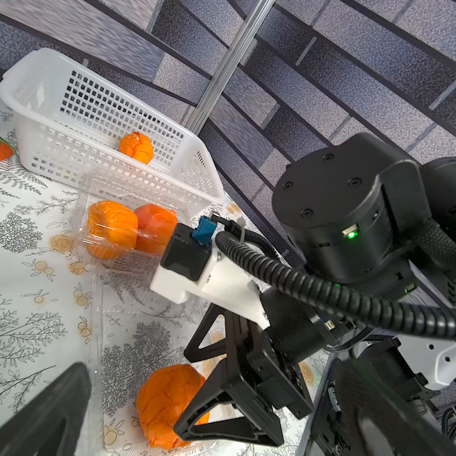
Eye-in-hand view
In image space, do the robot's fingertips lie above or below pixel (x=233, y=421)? above
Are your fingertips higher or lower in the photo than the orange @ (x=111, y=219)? lower
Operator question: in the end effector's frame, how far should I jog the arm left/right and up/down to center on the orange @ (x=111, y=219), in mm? 127 left / 53 down
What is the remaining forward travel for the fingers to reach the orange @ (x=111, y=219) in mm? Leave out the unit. 236
